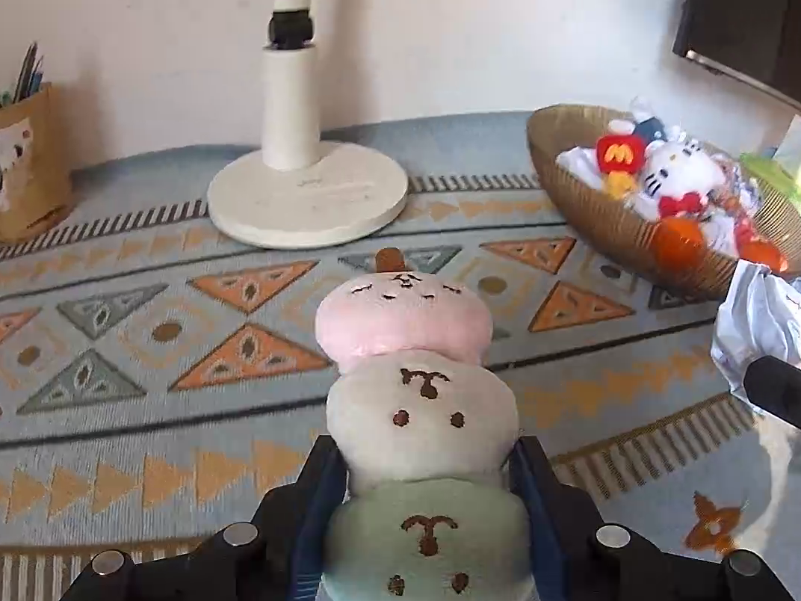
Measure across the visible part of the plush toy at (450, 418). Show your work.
True size ≈ 4.8 cm
Edge pixels: (327, 426), (517, 414)
Size in the image = √((517 - 327)² + (426 - 414)²) = 190 px
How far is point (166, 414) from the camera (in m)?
0.20
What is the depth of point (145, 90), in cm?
32.1
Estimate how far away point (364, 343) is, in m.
0.13
